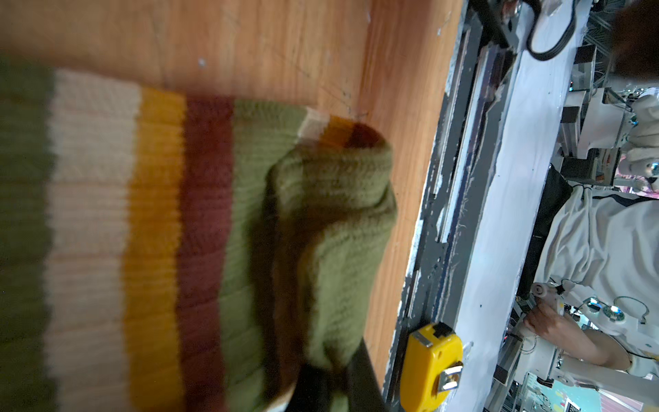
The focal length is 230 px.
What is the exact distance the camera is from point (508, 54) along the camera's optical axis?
0.582 feet

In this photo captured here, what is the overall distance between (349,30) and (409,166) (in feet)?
0.223

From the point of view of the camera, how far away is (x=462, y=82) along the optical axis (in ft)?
0.509

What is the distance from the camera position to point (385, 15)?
9.2cm

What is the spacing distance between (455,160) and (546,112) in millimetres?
310

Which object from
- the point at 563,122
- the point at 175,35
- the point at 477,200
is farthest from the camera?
the point at 563,122

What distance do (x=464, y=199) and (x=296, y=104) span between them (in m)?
0.168

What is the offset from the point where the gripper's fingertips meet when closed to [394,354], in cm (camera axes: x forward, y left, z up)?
(7.3, -4.4, -5.4)

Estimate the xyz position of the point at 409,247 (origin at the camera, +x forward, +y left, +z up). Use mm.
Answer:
(142, -46, -28)

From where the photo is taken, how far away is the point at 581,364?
0.591m

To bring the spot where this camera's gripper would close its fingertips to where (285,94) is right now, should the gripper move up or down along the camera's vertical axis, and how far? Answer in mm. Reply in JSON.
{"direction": "up", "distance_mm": 81}

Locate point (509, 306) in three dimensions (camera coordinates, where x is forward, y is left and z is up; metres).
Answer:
(0.487, -0.369, -0.212)

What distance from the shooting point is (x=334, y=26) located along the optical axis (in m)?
0.077

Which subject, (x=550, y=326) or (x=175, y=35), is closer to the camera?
(x=175, y=35)

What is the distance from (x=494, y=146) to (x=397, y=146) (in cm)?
15.5

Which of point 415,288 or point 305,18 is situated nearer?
point 305,18

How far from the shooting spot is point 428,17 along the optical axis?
0.110 meters

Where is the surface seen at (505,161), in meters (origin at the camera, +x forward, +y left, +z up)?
(0.247, -0.183, 0.037)

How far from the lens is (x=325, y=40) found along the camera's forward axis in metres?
0.076

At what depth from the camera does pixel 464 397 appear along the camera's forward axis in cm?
35.3

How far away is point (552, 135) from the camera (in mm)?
422

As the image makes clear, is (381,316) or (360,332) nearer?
(360,332)

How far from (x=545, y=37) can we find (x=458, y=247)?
9.90 inches

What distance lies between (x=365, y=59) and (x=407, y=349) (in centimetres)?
18.0

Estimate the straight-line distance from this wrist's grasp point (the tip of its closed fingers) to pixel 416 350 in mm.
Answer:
105

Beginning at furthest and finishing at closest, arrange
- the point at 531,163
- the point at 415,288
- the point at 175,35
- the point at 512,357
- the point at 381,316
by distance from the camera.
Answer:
the point at 512,357, the point at 531,163, the point at 415,288, the point at 381,316, the point at 175,35

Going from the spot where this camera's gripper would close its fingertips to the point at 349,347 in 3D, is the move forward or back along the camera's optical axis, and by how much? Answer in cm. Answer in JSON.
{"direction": "back", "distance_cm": 2.4}
